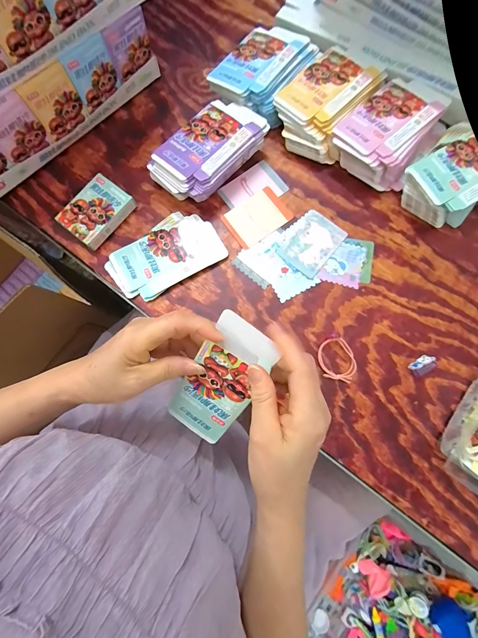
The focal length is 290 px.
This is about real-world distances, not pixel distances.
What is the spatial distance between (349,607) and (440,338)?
0.586 m

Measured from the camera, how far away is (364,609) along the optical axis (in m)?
0.573

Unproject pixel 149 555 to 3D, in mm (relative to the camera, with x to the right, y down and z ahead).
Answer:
(-59, 156, 193)

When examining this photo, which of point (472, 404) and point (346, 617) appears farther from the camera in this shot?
point (346, 617)

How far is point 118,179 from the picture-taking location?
1.470ft

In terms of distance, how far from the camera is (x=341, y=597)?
1.968 feet

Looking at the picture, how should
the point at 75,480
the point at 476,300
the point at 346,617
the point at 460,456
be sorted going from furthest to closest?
the point at 346,617 → the point at 476,300 → the point at 460,456 → the point at 75,480

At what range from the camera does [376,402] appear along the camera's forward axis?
0.377 meters

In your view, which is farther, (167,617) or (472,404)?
(472,404)

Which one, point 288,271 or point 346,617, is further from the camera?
point 346,617

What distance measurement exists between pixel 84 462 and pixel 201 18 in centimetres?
68.6

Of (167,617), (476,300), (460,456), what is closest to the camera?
(167,617)

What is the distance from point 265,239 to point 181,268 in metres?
0.125

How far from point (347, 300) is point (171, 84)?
44.3 cm

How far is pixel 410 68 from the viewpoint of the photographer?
43.1 centimetres

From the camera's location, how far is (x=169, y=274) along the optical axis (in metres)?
0.407

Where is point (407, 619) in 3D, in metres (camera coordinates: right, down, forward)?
(0.311, 0.552, 0.542)

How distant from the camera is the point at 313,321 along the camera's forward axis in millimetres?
399

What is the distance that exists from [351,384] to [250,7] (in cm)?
64.0

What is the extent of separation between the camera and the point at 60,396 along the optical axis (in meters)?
0.269

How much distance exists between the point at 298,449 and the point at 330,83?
0.480 metres

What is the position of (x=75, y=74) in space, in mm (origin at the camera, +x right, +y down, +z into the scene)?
(-217, -324, 390)

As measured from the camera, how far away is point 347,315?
1.314 ft
